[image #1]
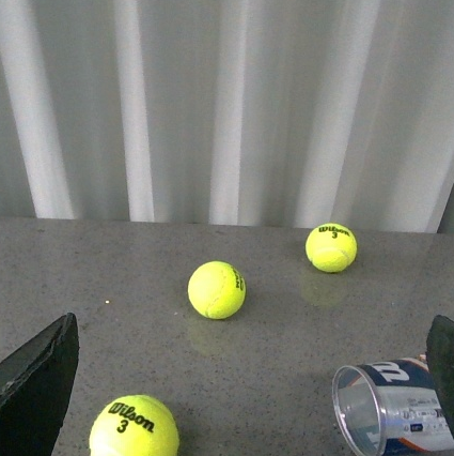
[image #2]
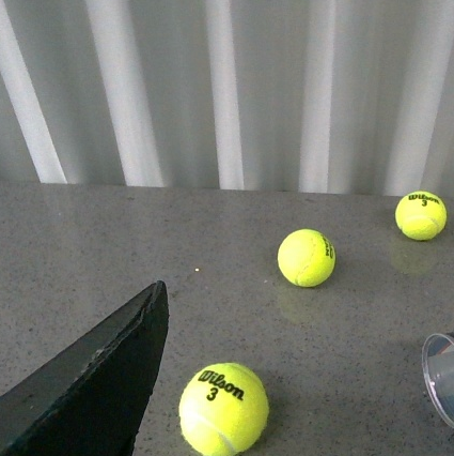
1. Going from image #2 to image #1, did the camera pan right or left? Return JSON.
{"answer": "right"}
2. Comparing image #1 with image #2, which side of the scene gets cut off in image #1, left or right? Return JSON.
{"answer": "left"}
